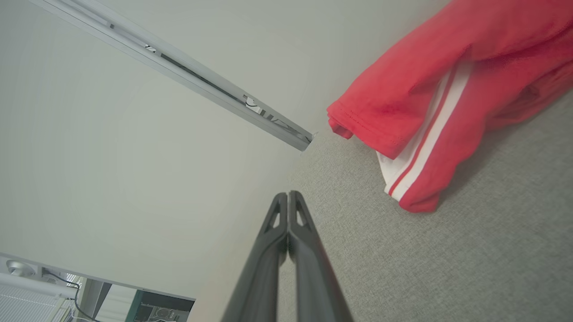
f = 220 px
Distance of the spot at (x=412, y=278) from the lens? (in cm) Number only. 16.7
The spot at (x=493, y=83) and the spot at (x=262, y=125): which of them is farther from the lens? spot at (x=262, y=125)
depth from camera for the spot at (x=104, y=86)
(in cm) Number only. 63.6
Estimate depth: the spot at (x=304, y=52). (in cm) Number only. 63.3
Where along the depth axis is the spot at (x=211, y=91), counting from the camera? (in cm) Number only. 67.7
